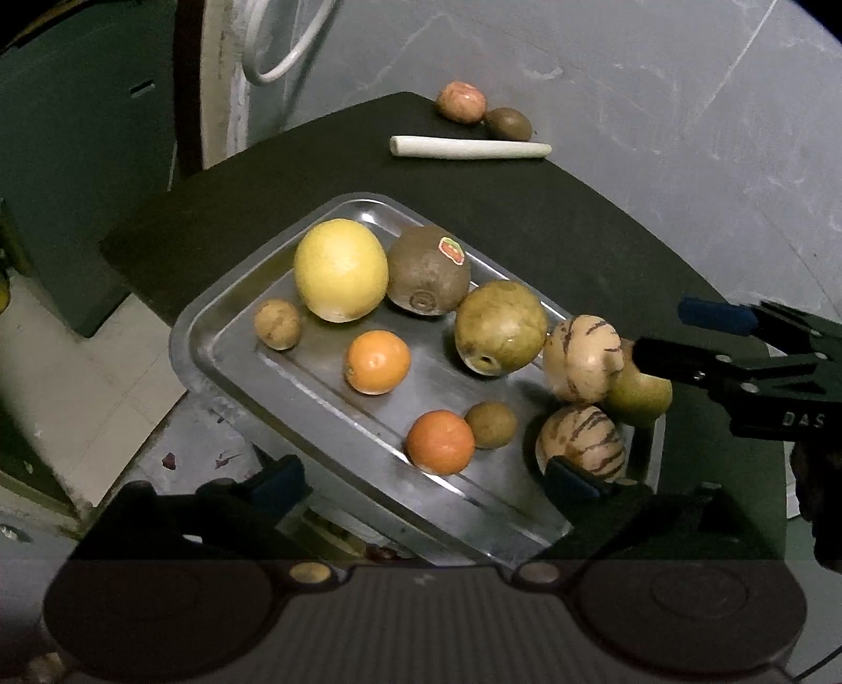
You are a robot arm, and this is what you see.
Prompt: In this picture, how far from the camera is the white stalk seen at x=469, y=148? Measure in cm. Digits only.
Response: 38

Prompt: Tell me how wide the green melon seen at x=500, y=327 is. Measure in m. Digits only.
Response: 0.06

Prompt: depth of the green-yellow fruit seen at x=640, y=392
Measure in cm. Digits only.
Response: 23

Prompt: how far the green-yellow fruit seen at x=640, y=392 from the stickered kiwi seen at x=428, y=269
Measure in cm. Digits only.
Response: 16

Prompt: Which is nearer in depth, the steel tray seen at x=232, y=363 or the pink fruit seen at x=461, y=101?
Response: steel tray

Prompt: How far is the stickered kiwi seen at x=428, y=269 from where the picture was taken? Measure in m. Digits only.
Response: 0.23

